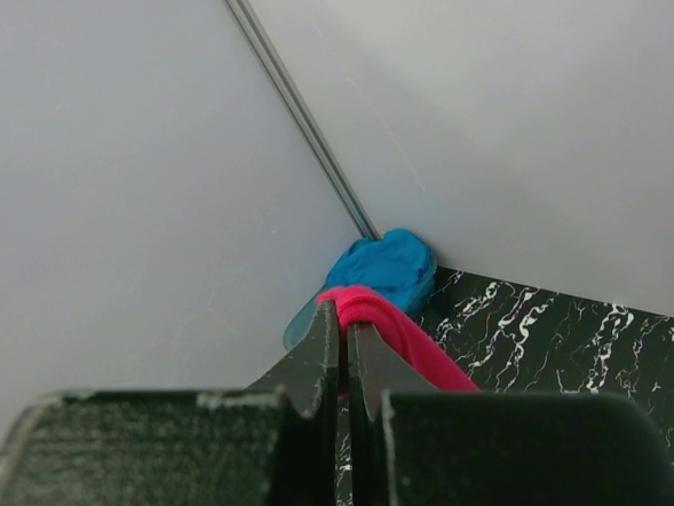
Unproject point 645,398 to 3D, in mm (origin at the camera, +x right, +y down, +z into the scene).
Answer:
(443, 209, 625)

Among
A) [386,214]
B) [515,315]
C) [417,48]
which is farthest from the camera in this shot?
[386,214]

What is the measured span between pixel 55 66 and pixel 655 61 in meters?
0.785

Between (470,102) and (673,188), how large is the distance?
0.282m

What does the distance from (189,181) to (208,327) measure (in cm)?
28.9

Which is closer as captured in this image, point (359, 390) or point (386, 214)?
point (359, 390)

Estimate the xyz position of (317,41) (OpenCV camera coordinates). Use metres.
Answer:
(-0.033, -0.356, 0.751)

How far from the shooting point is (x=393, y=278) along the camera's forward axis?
1014 millimetres

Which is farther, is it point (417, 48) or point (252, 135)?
point (252, 135)

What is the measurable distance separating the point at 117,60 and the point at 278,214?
398 millimetres

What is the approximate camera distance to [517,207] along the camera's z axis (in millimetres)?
736

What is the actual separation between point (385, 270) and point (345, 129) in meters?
0.331

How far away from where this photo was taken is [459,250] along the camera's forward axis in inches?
36.92

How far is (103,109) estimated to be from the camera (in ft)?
2.350

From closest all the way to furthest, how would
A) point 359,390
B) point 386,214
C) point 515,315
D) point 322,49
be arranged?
point 359,390
point 322,49
point 515,315
point 386,214

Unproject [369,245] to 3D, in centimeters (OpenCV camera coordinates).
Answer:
(7.5, -1.8, 104.5)

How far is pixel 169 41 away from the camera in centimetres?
75.7

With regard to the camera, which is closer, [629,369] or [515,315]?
[629,369]

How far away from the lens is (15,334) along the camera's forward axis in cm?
69.6

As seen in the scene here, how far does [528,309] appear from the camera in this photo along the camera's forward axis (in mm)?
834

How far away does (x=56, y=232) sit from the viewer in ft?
2.319

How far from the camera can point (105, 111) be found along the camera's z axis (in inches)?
28.30

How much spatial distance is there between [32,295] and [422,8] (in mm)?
713
